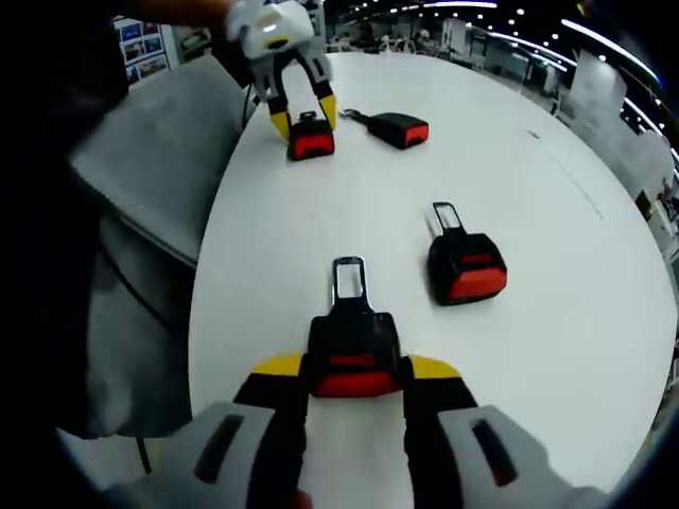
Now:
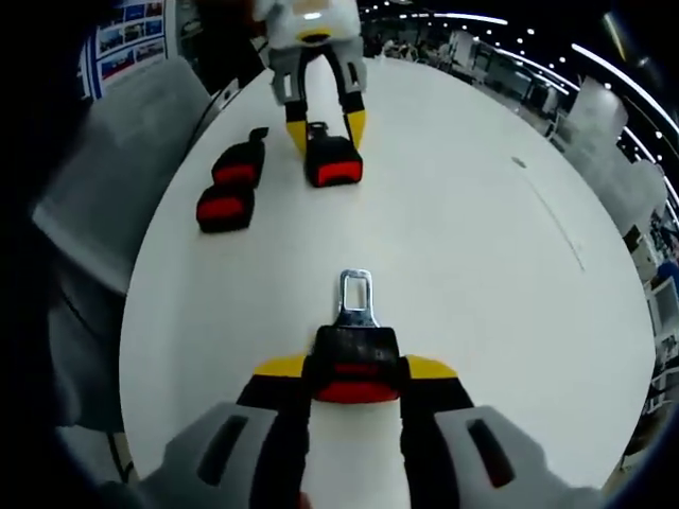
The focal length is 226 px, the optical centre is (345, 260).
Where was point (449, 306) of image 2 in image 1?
[510, 231]
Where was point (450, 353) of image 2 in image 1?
[521, 264]
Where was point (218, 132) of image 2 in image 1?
[263, 119]
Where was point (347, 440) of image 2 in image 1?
[466, 343]
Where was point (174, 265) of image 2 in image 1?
[257, 217]
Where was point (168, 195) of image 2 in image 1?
[229, 168]
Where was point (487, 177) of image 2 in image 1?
[510, 144]
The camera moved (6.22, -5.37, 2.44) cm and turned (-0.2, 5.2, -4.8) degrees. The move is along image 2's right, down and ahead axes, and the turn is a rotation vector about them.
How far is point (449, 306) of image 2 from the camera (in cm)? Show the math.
In image 1: (510, 231)
Lens distortion: too large to triangulate
Estimated depth ≈ 16.5 cm
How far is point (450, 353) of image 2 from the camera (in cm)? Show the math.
In image 1: (521, 264)
Lens distortion: too large to triangulate
Estimated depth ≈ 14.4 cm
